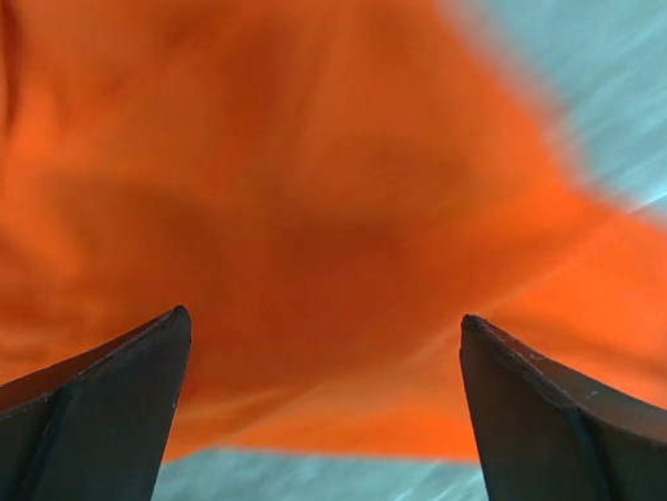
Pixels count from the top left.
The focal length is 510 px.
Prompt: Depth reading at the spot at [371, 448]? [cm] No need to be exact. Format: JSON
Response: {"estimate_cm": 26}

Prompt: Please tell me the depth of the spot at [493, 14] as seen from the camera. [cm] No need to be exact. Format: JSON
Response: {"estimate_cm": 18}

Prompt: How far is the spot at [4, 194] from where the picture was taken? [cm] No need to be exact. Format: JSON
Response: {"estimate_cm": 15}

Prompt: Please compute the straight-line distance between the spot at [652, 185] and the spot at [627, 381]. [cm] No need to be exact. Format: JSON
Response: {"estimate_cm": 14}

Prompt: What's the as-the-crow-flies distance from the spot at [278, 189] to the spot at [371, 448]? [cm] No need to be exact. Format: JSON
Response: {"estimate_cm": 16}

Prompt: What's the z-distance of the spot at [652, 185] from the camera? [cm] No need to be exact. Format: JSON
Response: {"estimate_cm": 25}

